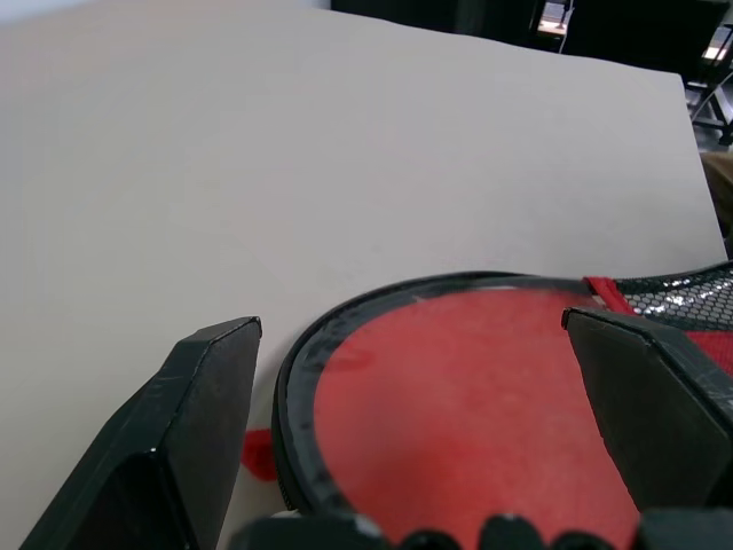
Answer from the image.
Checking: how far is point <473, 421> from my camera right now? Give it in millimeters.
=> 154 millimeters
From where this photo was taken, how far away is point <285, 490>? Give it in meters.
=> 0.123 meters
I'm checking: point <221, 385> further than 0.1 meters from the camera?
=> no
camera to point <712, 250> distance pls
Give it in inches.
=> 11.0 inches
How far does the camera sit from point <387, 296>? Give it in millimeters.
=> 201 millimeters
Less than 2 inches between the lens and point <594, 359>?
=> no
